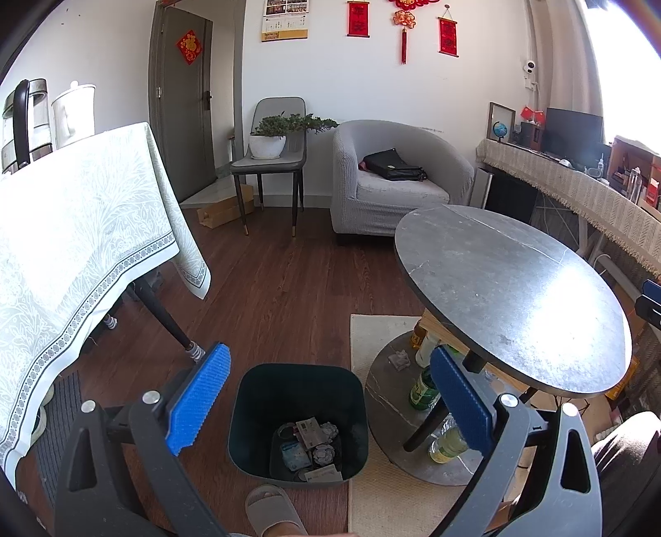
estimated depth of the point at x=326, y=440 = 542 mm
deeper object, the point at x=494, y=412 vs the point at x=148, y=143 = The point at x=148, y=143
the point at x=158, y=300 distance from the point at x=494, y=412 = 712 mm
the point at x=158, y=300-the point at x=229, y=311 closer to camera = The point at x=158, y=300
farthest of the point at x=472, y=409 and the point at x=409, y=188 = The point at x=409, y=188
